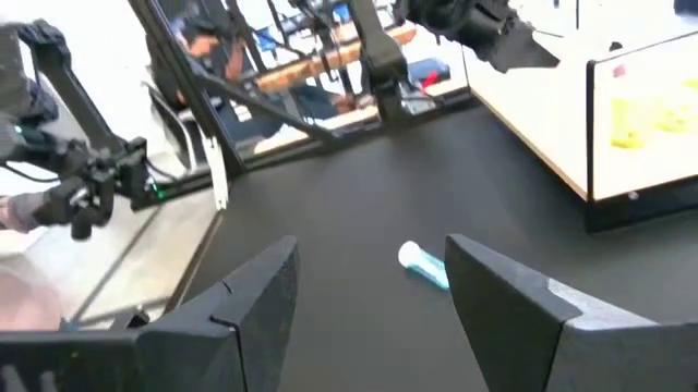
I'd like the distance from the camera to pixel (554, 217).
Around 37.3 centimeters
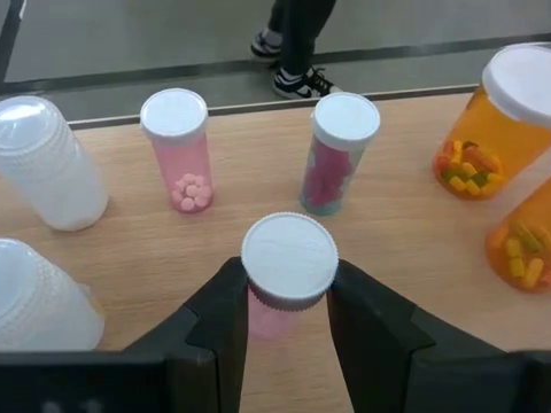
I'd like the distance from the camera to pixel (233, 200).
Around 19.6 centimeters
